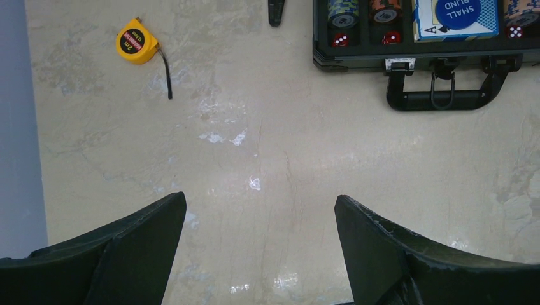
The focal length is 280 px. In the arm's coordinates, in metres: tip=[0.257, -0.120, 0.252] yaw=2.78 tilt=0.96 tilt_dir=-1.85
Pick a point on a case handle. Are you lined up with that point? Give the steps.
Case handle: pixel (454, 100)
Going straight down, the gripper lands at: (287, 191)
Offset right in the image ≈ 0.220 m
Offset up in the image ≈ 0.120 m
Image right, in the arm's axes = (cos(yaw), sin(yaw)) = (cos(2.78), sin(2.78)) = (-0.935, 0.354)
Image up, in the arm's axes = (-sin(yaw), cos(yaw)) = (-0.354, -0.935)
Move = offset right · image right + offset up · image up = 0.220 · (-0.935, 0.354) + 0.120 · (-0.354, -0.935) = (-0.248, -0.034) m
Target = tip + move = (0.257, -0.120) + (-0.248, -0.034) = (0.009, -0.154) m
Distance to move = √((-0.248)² + (-0.034)²) = 0.250 m
Lined up (within 0.02 m)? 0.250 ≥ 0.02, so no
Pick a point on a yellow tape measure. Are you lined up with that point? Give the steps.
Yellow tape measure: pixel (137, 44)
Going straight down, the gripper lands at: (287, 191)
Offset right in the image ≈ -0.224 m
Offset up in the image ≈ 0.218 m
Image right, in the arm's axes = (cos(yaw), sin(yaw)) = (cos(2.78), sin(2.78)) = (-0.935, 0.354)
Image up, in the arm's axes = (-sin(yaw), cos(yaw)) = (-0.354, -0.935)
Move = offset right · image right + offset up · image up = -0.224 · (-0.935, 0.354) + 0.218 · (-0.354, -0.935) = (0.132, -0.283) m
Target = tip + move = (0.257, -0.120) + (0.132, -0.283) = (0.389, -0.403) m
Distance to move = √(0.132² + (-0.283)²) = 0.312 m
Lined up (within 0.02 m)? 0.312 ≥ 0.02, so no
